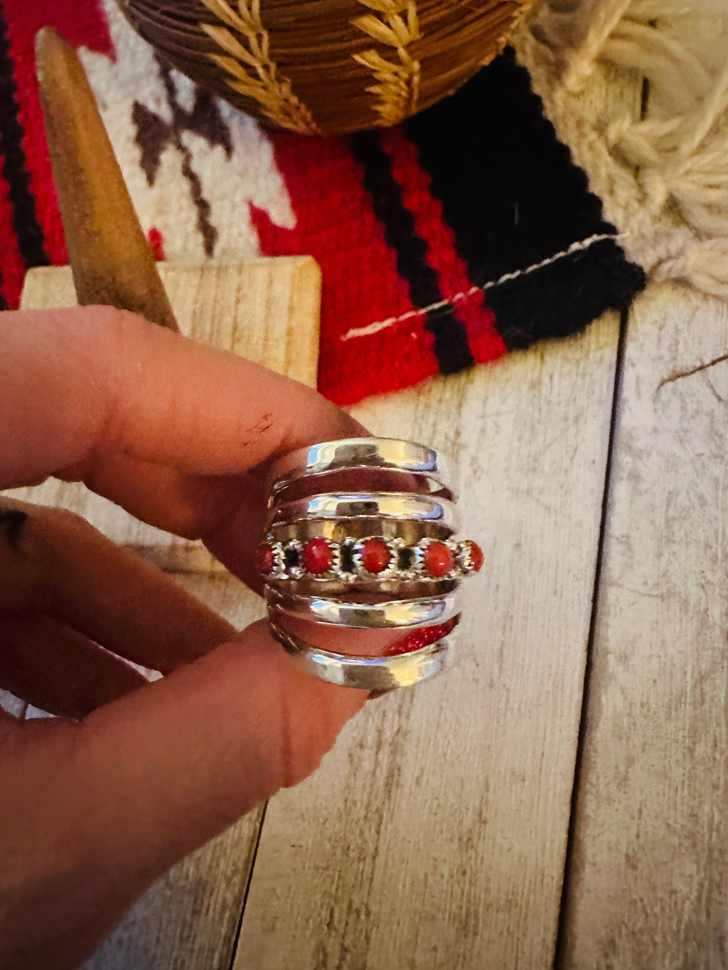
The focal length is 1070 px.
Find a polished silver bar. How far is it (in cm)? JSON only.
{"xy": [364, 611], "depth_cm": 11.3}
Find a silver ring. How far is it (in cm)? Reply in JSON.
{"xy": [365, 557], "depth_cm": 11.5}
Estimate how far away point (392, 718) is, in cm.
15.5
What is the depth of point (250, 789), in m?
0.118
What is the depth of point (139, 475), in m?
0.137
